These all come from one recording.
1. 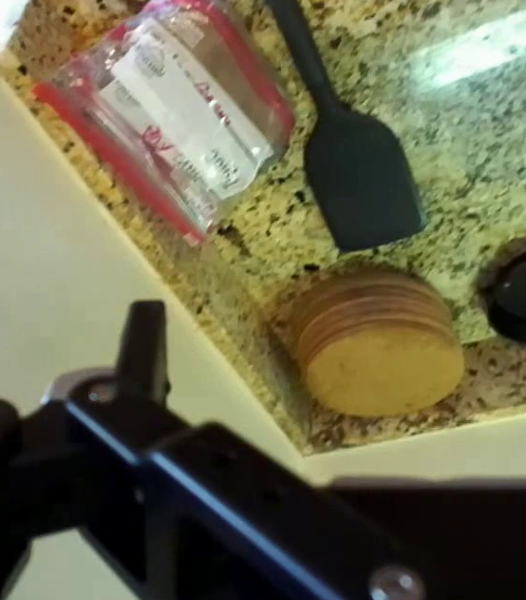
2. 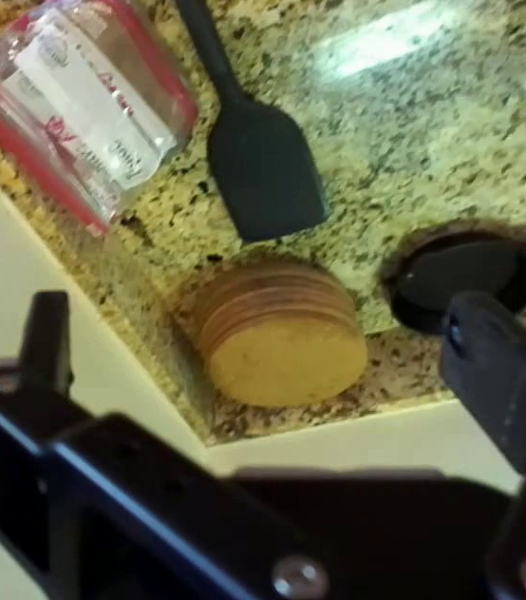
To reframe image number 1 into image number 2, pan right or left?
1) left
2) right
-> 2
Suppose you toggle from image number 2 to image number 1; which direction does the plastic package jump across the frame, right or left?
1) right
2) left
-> 1
